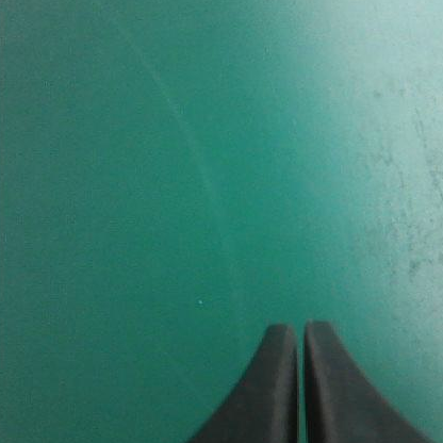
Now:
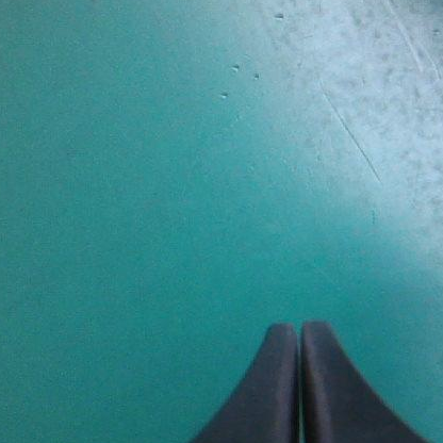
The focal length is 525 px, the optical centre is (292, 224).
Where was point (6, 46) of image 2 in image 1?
[349, 274]
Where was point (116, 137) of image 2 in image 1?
[423, 366]
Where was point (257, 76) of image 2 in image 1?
out of view
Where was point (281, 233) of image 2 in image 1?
out of view
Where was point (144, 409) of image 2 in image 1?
out of view
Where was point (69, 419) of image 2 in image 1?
out of view
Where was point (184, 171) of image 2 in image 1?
out of view
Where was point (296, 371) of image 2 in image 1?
on the gripper
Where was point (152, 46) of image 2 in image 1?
out of view
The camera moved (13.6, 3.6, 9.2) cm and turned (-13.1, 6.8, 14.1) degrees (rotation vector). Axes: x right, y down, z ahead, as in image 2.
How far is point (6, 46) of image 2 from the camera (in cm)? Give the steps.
Match in image 1: (349, 274)
Lens distortion: small
With the camera's turn undone = (349, 274) rotated by (13.1, -6.8, -14.1) degrees = (283, 147)
Disparity in x = 283 - 6 = 277 px
Pixels from centre = 283 - 292 = -9 px
Depth = (focal length * move right - pixels from centre * move ahead) / disparity = (525 * 13.6 - (-9) * 9.2) / 277 = (7140 - (-82.8)) / 277 = 7222.8 / 277 = 26.1 cm
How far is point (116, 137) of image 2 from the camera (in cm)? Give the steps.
Match in image 1: (423, 366)
Lens distortion: small
With the camera's turn undone = (423, 366) rotated by (13.1, -6.8, -14.1) degrees = (371, 215)
Disparity in x = 371 - 116 = 255 px
Pixels from centre = 371 - 292 = 79 px
Depth = (focal length * move right - pixels from centre * move ahead) / disparity = (525 * 13.6 - 79 * 9.2) / 255 = (7140 - 726.8) / 255 = 6413.2 / 255 = 25.1 cm
